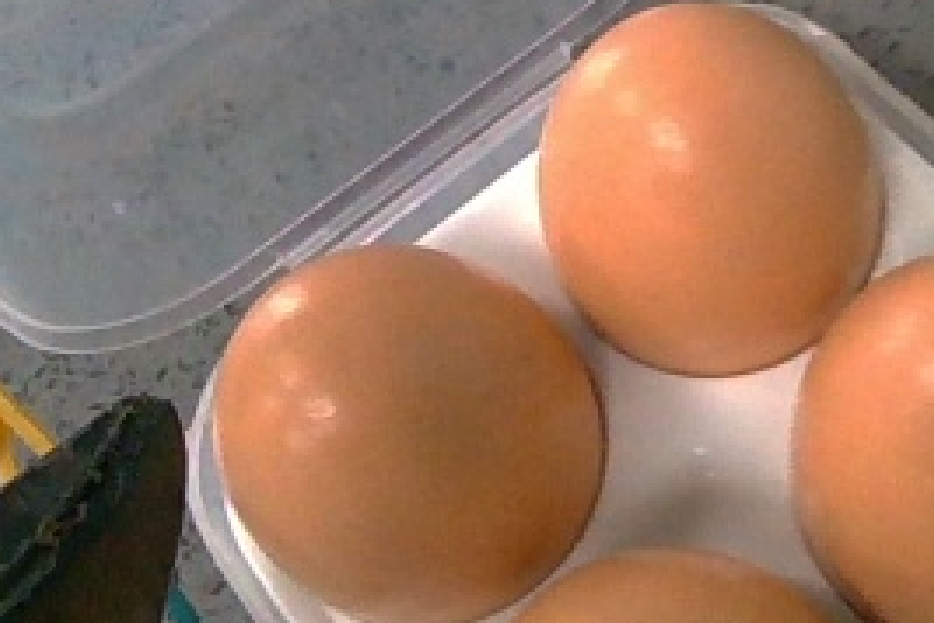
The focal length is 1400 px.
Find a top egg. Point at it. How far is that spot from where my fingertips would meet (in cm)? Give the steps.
Where the fingertips would meet: pixel (727, 446), depth ≈ 10.0 cm
Top egg: pixel (704, 152), depth ≈ 15.8 cm
Ahead = object depth − fingertip depth = 15.8 − 10.0 = 5.8 cm
Right of the fingertips ≈ 0.2 cm
Down from the fingertips ≈ -2.0 cm
Distance = √(ahead² + right² + down²) = √(5.8² + 0.2² + (-2.0)²) = 6.1 cm
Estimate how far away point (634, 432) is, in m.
0.17
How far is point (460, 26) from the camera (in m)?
0.20
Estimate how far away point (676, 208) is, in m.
0.16
